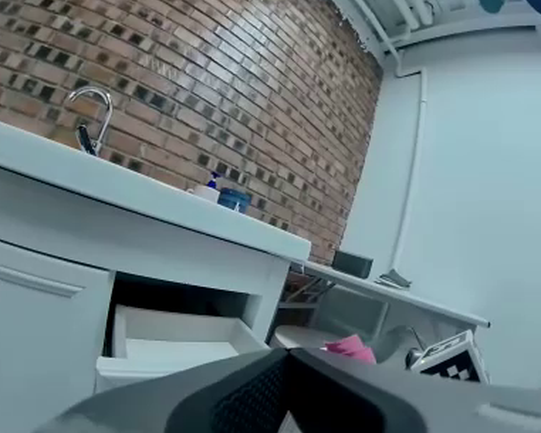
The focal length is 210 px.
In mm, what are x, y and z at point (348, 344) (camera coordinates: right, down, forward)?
(103, 168, 243)

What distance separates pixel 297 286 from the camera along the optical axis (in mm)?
976

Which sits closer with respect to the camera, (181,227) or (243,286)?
(181,227)

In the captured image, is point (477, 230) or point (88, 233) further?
point (477, 230)

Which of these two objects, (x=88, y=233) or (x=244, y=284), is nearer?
(x=88, y=233)

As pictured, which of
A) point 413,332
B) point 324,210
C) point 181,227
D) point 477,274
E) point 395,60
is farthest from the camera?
point 395,60

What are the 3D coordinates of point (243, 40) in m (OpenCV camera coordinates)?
(-0.126, -0.803, 0.838)

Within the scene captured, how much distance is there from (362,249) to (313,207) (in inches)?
16.52

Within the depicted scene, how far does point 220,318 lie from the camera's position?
41.9 centimetres

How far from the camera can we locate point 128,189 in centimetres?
25.5

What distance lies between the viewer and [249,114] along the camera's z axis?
90.1cm

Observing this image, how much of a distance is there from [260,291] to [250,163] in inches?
24.97

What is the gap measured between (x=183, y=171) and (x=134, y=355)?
2.102 ft

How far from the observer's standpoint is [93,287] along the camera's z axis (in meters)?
0.26

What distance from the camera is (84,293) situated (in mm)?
249

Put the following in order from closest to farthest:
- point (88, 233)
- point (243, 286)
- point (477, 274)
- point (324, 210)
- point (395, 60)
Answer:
point (88, 233) → point (243, 286) → point (477, 274) → point (324, 210) → point (395, 60)

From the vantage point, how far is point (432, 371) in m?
0.14

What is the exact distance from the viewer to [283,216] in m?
1.07

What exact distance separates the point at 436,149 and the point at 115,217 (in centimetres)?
151.3

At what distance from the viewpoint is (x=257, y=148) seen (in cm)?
94.6

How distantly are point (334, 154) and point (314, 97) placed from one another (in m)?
0.35

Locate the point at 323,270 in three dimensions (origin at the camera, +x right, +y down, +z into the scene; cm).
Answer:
(17.6, 18.0, 68.7)

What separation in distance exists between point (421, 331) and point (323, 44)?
1.56m
